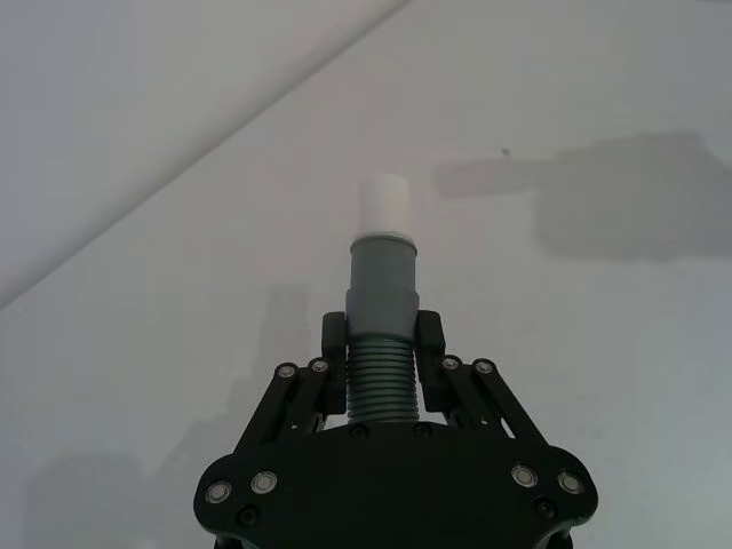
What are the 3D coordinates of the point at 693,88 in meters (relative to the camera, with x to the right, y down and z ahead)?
(0.226, -0.129, 0.307)

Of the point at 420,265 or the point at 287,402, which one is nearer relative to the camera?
the point at 287,402

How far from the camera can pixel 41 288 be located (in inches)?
8.98

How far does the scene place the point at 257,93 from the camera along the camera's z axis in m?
0.290

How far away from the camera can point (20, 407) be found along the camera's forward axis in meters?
0.200

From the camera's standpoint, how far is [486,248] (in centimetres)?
24.4

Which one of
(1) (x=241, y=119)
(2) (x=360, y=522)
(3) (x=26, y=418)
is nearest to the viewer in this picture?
(2) (x=360, y=522)

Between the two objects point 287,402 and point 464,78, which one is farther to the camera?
point 464,78

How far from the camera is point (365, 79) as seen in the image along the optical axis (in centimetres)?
30.6

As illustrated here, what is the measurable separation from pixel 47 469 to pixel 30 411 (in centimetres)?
2.9

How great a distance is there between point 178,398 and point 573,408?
180mm

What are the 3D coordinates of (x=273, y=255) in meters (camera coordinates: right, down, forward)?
(-0.048, -0.011, 0.240)

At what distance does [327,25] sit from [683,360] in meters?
0.293

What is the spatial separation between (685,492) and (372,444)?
0.550ft

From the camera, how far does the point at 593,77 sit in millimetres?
311

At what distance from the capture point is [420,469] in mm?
95

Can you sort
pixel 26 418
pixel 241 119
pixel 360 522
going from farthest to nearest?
pixel 241 119 > pixel 26 418 > pixel 360 522

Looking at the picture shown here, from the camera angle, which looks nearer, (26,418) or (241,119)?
(26,418)

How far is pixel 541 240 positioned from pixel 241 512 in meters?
0.210

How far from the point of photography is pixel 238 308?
226 millimetres

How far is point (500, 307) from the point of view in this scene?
0.228 m

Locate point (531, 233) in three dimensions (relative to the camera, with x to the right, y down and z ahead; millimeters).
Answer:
(92, -24, 249)

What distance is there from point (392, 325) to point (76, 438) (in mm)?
153
